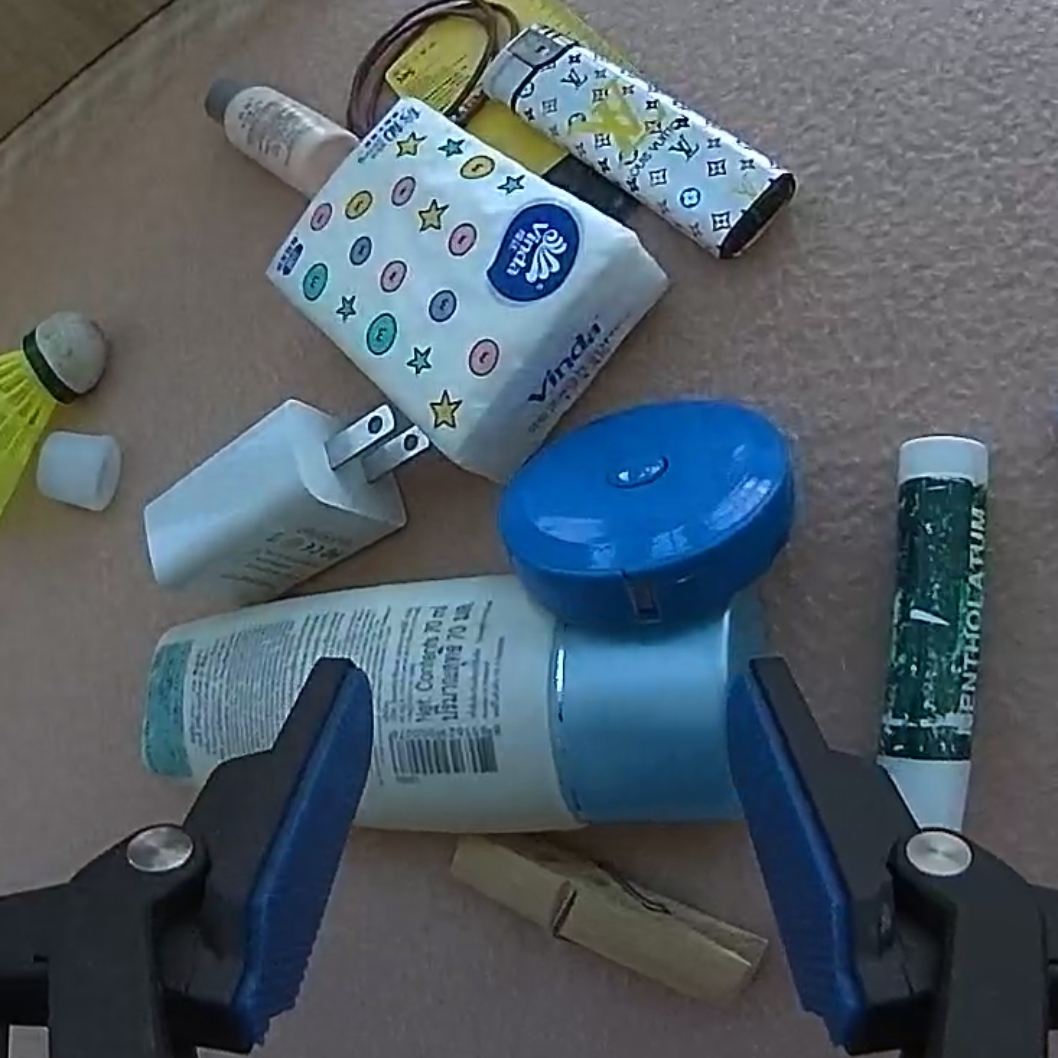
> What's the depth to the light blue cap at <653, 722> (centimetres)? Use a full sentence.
The light blue cap at <653, 722> appears at a camera distance of 12.6 centimetres.
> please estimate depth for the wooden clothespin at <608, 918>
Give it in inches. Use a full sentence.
The z-distance from the camera to the wooden clothespin at <608, 918> is 5.5 inches.
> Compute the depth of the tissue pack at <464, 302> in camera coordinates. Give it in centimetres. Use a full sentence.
Relative to the camera, the tissue pack at <464, 302> sits at a depth of 15.6 centimetres.
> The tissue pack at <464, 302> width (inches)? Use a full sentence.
The true width of the tissue pack at <464, 302> is 1.9 inches.
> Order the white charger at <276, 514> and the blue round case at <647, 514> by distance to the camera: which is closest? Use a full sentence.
Comparing the white charger at <276, 514> and the blue round case at <647, 514>, the smaller distance from the camera belongs to the blue round case.
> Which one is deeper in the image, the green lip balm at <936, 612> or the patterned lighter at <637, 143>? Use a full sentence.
Comparing how far the patterned lighter at <637, 143> and the green lip balm at <936, 612> are from the camera, the farther is the patterned lighter.
